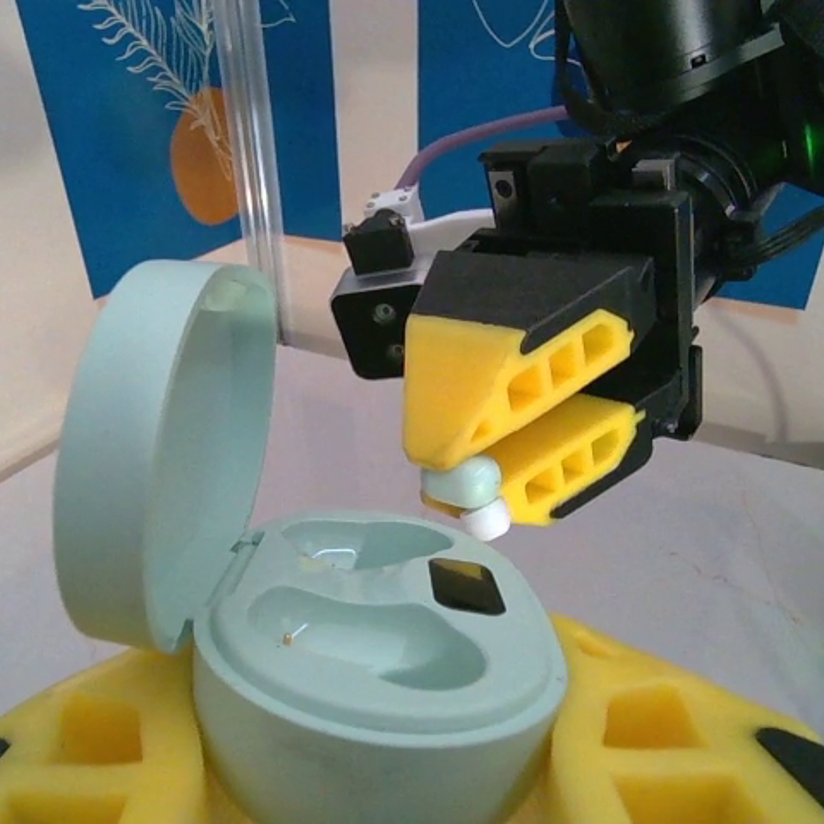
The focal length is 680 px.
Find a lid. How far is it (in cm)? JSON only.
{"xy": [119, 539], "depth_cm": 5.6}
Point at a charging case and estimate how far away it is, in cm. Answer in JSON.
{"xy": [409, 622], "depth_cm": 7.2}
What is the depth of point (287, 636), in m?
0.070
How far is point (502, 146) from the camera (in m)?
0.207
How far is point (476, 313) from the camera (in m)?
0.169
